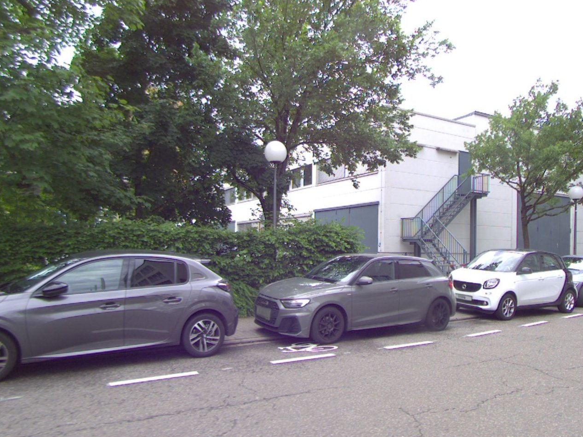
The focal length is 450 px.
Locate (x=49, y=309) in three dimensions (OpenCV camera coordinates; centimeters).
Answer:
(-287, 104, 548)

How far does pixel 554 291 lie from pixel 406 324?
4.70 metres

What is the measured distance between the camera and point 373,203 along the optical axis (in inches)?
867

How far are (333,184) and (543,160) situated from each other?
35.9 feet

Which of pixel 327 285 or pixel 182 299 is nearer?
pixel 182 299

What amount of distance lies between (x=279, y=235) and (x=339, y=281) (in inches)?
118

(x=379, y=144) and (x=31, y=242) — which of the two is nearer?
(x=31, y=242)

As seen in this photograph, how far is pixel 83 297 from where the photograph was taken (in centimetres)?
565

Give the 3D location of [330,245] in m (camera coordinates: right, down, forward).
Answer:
(0.95, 0.62, 10.85)

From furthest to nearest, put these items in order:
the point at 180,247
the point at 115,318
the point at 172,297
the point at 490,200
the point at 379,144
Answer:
1. the point at 490,200
2. the point at 379,144
3. the point at 180,247
4. the point at 172,297
5. the point at 115,318

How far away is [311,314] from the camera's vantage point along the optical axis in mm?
7234

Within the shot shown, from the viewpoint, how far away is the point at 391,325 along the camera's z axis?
880 cm

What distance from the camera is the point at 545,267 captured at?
1072 centimetres

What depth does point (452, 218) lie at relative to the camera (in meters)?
23.5

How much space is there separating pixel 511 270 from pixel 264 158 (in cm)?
692

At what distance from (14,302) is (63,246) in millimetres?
3123

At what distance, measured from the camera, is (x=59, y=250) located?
329 inches

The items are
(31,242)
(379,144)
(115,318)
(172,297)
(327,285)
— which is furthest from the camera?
(379,144)

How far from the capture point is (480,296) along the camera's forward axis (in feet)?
32.5

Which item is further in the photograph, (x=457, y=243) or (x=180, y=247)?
(x=457, y=243)

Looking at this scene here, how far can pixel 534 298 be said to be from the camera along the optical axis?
1040 cm

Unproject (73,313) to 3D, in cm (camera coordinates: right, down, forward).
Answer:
(-265, 111, 558)

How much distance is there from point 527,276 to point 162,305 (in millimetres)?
8371
